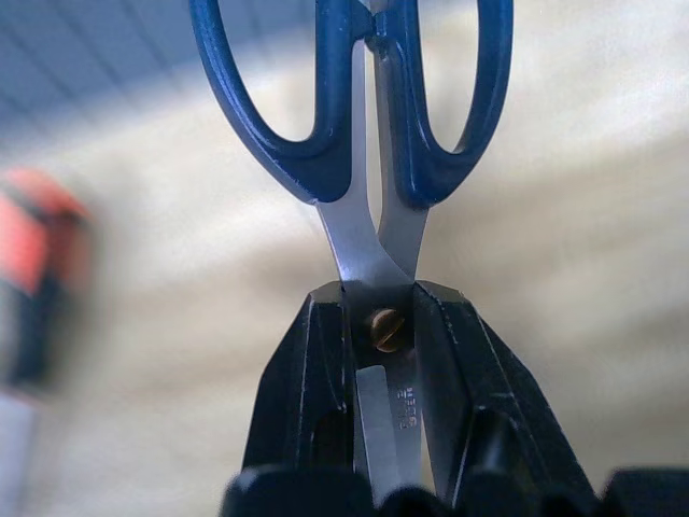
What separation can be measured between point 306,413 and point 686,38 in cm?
22.8

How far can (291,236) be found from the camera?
0.176 meters

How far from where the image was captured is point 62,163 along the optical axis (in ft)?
0.666

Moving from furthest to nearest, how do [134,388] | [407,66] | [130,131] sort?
[130,131], [134,388], [407,66]

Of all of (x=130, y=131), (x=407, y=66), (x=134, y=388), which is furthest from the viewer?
(x=130, y=131)

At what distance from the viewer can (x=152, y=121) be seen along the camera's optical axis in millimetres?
205

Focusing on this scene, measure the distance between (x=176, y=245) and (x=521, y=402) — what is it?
0.156 meters

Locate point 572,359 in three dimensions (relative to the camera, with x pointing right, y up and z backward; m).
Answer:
(0.079, -0.034, -0.146)

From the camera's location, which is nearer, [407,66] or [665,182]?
[407,66]

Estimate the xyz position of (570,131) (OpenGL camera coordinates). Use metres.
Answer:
(0.094, 0.054, -0.175)

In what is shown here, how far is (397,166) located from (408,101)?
14 mm

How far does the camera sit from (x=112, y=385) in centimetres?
16.2

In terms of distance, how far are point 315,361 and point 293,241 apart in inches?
4.27

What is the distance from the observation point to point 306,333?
0.076m

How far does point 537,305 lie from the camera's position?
0.503 feet

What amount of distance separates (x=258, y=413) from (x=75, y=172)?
19.0cm

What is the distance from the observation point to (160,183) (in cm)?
19.4

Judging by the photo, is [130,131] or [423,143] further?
[130,131]

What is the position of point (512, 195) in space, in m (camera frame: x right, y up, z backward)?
(0.067, 0.026, -0.169)

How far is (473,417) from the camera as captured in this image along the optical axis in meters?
0.064

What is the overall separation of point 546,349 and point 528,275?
2.8 cm

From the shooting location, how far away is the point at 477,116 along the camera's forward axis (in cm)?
10.0
